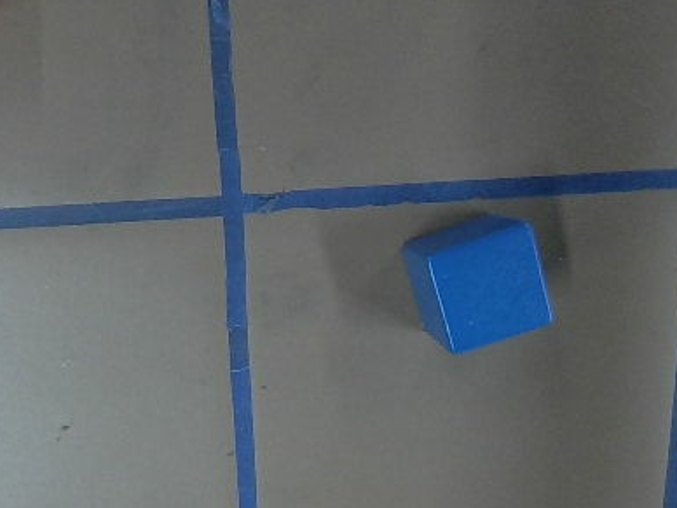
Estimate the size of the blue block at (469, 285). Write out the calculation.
Actual size ~ 5.8 cm
Opposite edges: (417, 300), (540, 265)
Size in the image = sqrt((540 - 417)**2 + (300 - 265)**2) = 128 px
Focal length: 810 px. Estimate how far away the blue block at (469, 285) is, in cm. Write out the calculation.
Depth = focal length * actual size / size in the image = 810 * 5.8 / 128 = 36.7 cm
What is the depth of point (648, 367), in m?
0.430
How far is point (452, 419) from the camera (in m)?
0.433
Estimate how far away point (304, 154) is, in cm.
39.5
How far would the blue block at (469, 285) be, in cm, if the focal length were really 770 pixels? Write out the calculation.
Depth = focal length * actual size / size in the image = 770 * 5.8 / 128 = 34.9 cm
